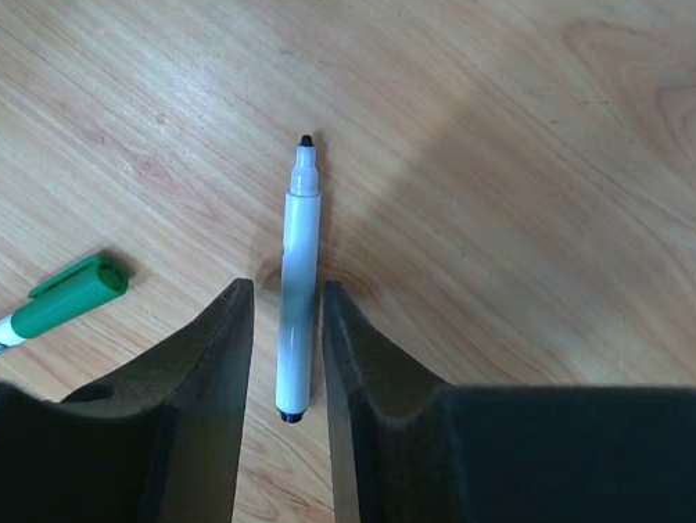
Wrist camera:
How far must the arm move sideways so the gripper is aligned with the pen at 304,196 (centimeters)?

Just about 0.5 cm right.

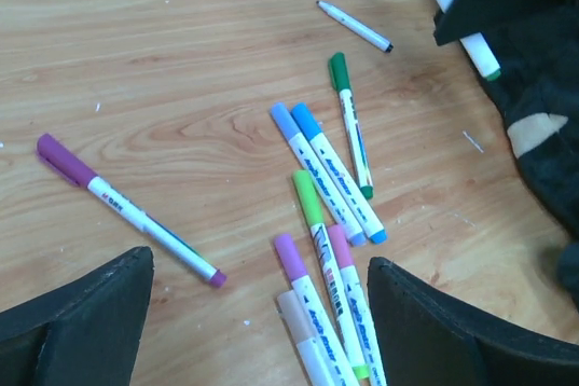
How far must the arm move sideways so the gripper is aligned with the green cap at 308,197 (centimeters)?

Just about 3.1 cm right.

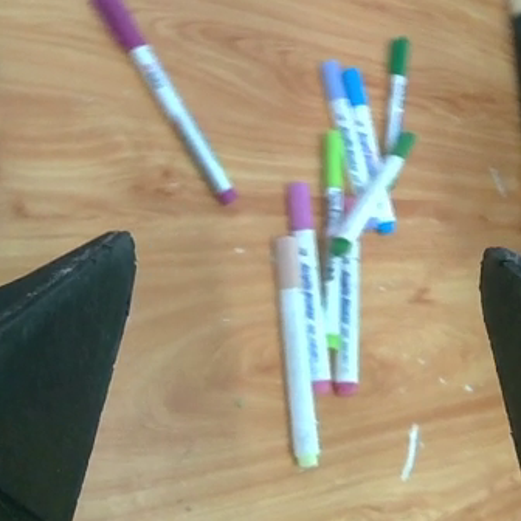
How far must the arm move sideways so the gripper is aligned with the green pen cap at 334,151 (centimeters)?

Just about 1.4 cm right.

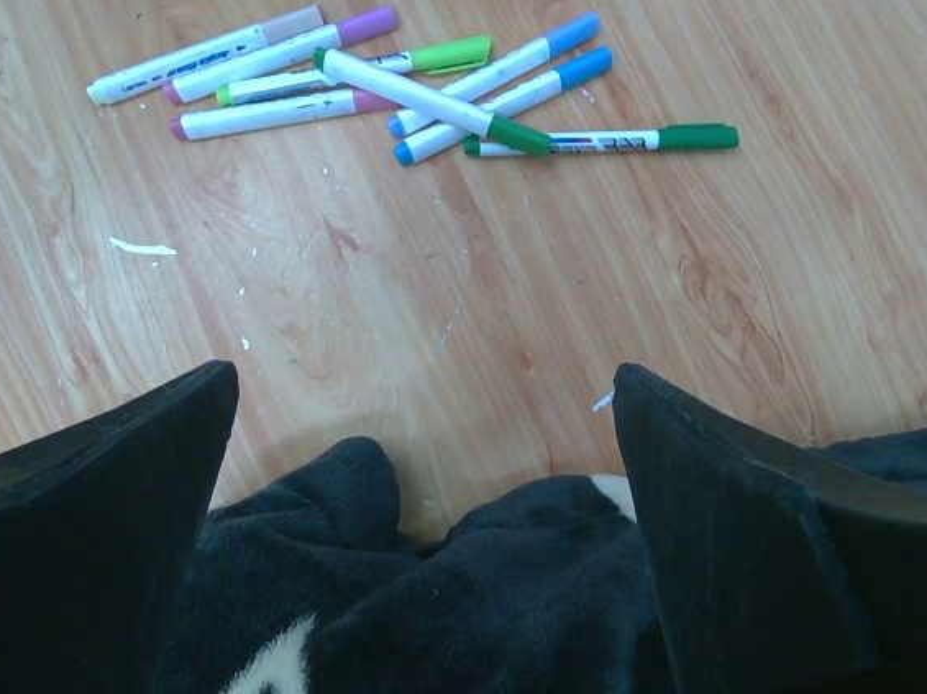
How far must the arm move sideways so the gripper is aligned with the green pen cap at 704,135 (centimeters)?

Just about 13.7 cm right.

